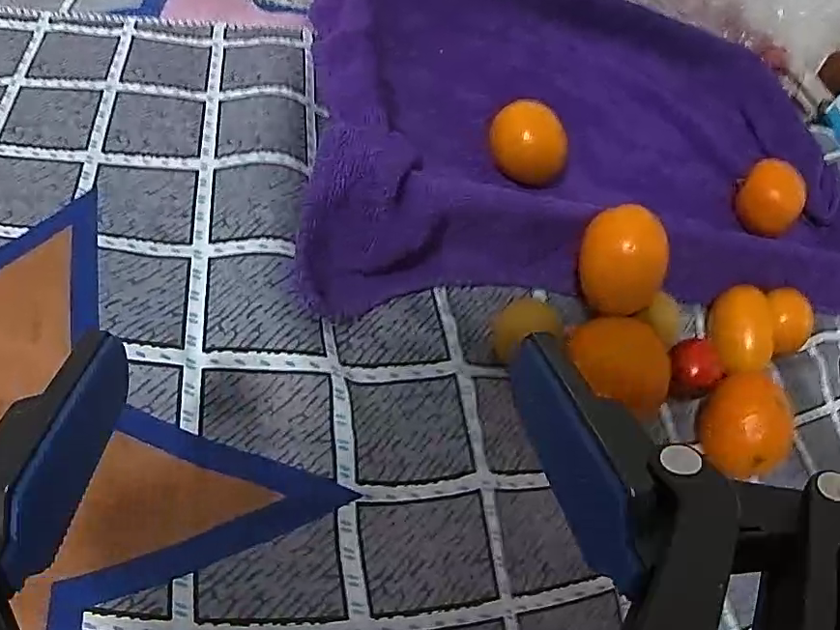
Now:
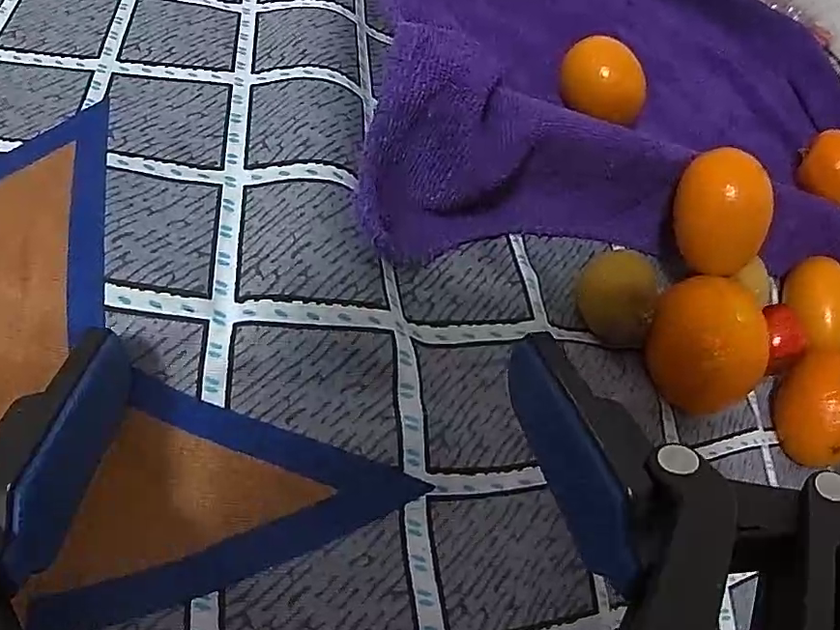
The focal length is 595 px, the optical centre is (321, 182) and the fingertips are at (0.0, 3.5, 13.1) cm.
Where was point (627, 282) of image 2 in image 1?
[534, 326]
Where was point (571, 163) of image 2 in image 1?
[482, 228]
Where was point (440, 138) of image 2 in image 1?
[361, 219]
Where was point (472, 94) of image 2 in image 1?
[384, 183]
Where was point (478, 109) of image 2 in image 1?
[391, 195]
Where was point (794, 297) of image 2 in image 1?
[716, 324]
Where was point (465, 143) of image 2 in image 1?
[382, 222]
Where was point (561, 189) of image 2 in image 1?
[480, 246]
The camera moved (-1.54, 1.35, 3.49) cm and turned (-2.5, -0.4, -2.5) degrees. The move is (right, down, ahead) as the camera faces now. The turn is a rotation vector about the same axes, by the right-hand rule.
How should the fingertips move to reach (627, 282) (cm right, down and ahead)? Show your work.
In image 1: (534, 326)
Lens distortion: too large to triangulate
Estimated depth ≈ 14.2 cm
Right of the camera ≈ 8.1 cm
Down from the camera ≈ 2.6 cm
From the fingertips = (right, down, depth) - fingertips = (8.1, 2.6, 14.2) - (0.0, 3.5, 13.1) = (8.1, -0.9, 1.1) cm
Between the fingers? no
